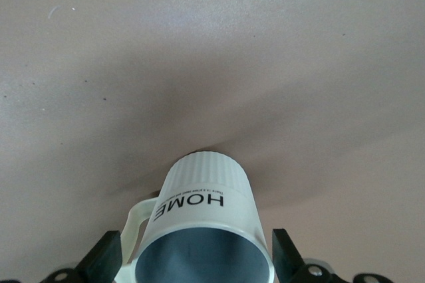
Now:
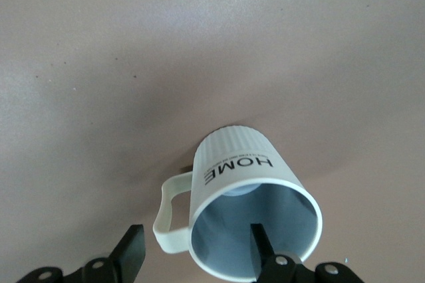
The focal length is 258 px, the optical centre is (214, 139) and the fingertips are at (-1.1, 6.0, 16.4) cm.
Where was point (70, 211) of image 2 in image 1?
[40, 230]
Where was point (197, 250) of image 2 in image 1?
out of view
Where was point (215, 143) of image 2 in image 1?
[179, 171]
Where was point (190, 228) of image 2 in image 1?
[133, 265]
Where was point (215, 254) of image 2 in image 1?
out of view
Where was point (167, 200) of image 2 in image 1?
[134, 225]
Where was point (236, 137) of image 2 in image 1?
[200, 167]
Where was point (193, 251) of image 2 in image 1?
out of view
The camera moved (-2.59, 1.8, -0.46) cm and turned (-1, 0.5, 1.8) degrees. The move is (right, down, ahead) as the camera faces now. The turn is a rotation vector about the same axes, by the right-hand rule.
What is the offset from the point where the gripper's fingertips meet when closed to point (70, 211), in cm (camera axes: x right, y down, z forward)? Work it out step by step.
In image 1: (40, 230)
Lens distortion: small
Without the rotation = (40, 230) rotated by (1, -0.5, -1.8) degrees = (41, 231)
Shift in x = 41 − 70 = -29 px
Pixels from centre = 41 − 214 = -173 px
Depth = (focal length × move right − pixels from centre × move ahead) ÷ shift = (258 × (-2.59) − (-173) × (-0.46)) ÷ (-29) = (-668.22 − 79.58) ÷ (-29) = -747.8 ÷ (-29) = 25.8 cm
Right of the camera ≈ -14.6 cm
Down from the camera ≈ 7.3 cm
Offset = (right, down, depth) − fingertips = (-14.6, 7.3, 25.8) − (-1.1, 6.0, 16.4) = (-13.5, 1.3, 9.4) cm
Would the fingertips close on that exact spot? no
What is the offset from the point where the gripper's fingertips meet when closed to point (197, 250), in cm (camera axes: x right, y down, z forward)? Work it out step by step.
In image 1: out of view, so can't triangulate
Depth by eye ≈ 15.7 cm
Right of the camera = (x − centre x) × depth ÷ focal length = (197 − 214) × 15.7 ÷ 258 = -1.0 cm
Down from the camera = (y − centre y) × depth ÷ focal length = (250 − 139) × 15.7 ÷ 258 = 6.8 cm
Offset = (right, down, depth) − fingertips = (-1.0, 6.8, 15.7) − (-1.1, 6.0, 16.4) = (0.1, 0.8, -0.7) cm
Would the fingertips close on that exact spot? yes
